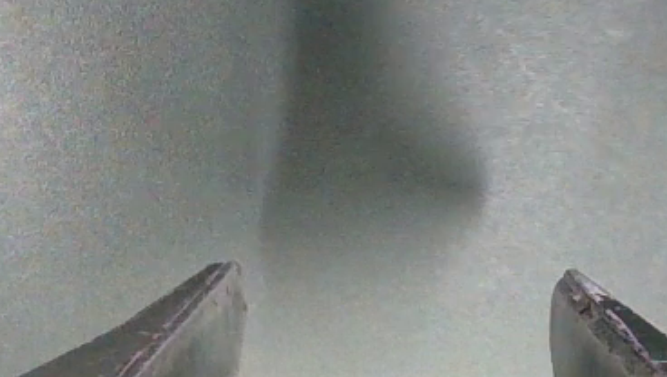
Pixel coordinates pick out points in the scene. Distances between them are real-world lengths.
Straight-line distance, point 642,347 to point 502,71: eight centimetres.
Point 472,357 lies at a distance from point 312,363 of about four centimetres.
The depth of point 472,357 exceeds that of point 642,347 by nine centimetres.
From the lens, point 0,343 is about eighteen centimetres away.
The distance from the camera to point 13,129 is sixteen centimetres.
